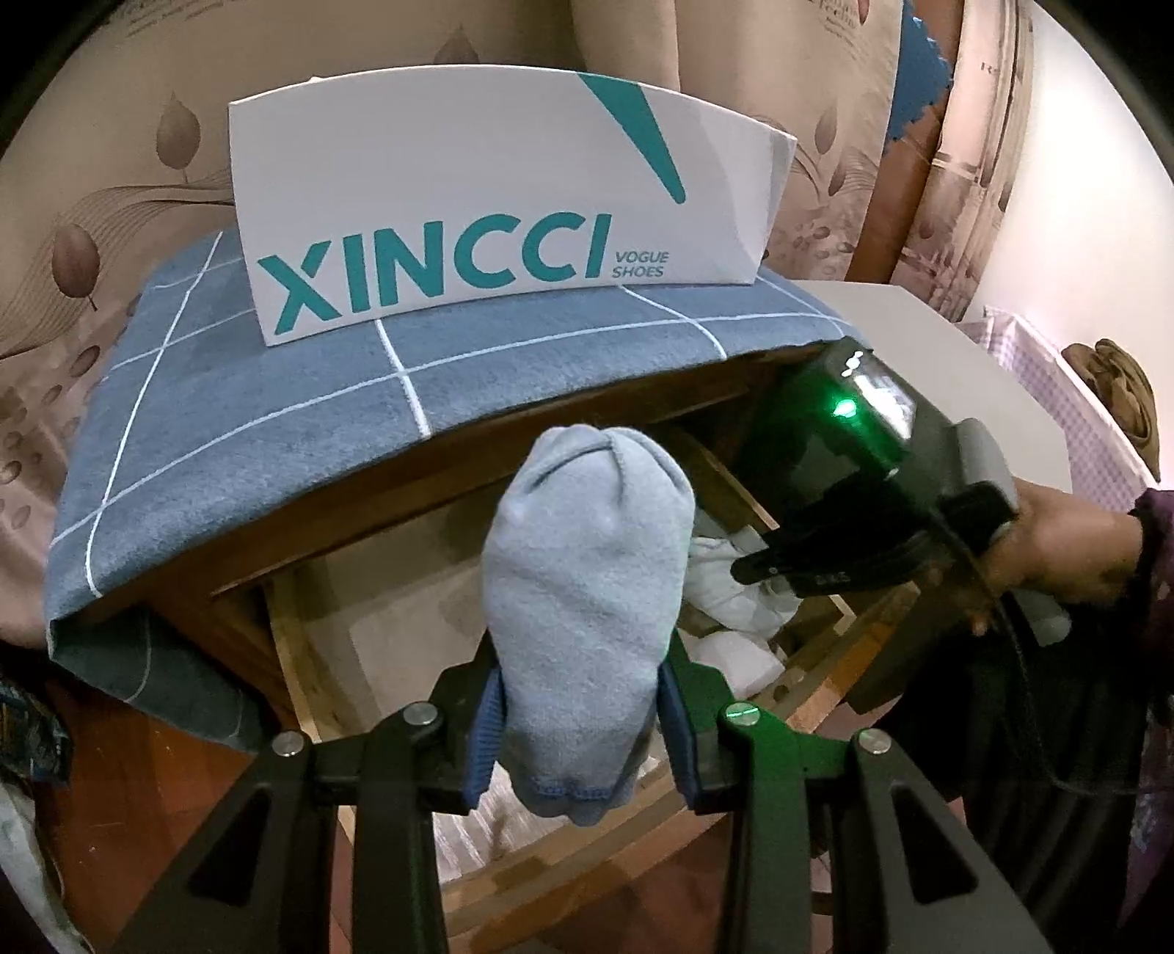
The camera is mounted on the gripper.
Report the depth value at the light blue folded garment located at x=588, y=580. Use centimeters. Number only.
9.4
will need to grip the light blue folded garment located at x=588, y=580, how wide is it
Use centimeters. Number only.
4.3
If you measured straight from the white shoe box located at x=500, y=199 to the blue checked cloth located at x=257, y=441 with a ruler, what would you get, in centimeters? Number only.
14.4
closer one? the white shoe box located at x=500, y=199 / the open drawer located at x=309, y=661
white shoe box
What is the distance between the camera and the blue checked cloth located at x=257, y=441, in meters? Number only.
0.119
